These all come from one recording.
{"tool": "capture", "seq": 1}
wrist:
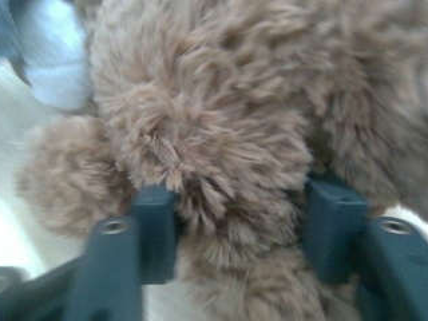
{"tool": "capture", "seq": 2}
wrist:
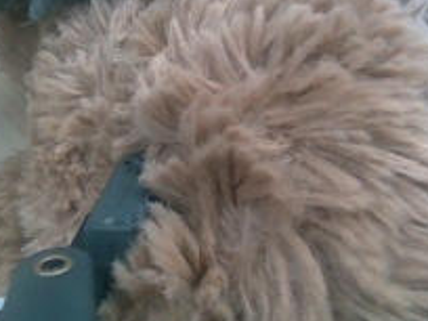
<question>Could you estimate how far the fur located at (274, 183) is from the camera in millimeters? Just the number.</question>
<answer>79</answer>
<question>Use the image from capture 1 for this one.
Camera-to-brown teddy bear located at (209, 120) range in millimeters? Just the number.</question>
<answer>85</answer>
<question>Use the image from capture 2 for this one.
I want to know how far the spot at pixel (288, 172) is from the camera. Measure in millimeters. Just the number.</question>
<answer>80</answer>
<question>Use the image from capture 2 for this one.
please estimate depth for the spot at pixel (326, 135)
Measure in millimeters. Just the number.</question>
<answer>83</answer>
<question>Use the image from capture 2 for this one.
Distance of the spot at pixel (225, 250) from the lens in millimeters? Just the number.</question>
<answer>78</answer>
